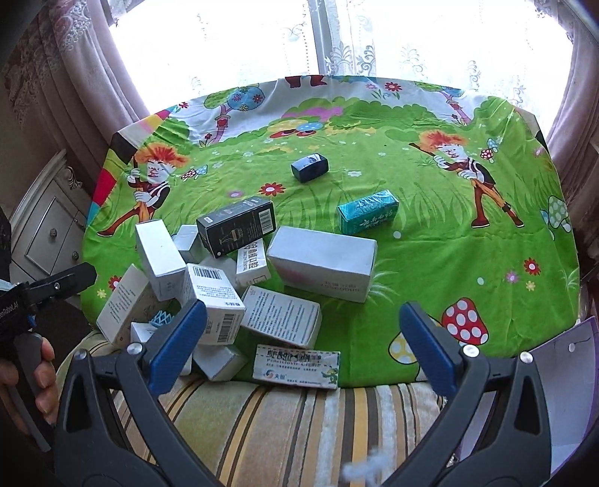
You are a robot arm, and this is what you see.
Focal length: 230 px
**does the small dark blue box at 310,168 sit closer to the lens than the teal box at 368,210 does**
No

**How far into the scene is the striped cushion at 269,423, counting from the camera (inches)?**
4.9 in

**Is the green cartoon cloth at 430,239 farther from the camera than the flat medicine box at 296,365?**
Yes

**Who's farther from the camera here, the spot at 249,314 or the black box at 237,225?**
The black box at 237,225

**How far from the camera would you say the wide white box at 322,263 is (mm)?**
178 mm

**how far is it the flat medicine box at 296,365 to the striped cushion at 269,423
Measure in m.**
0.056 m

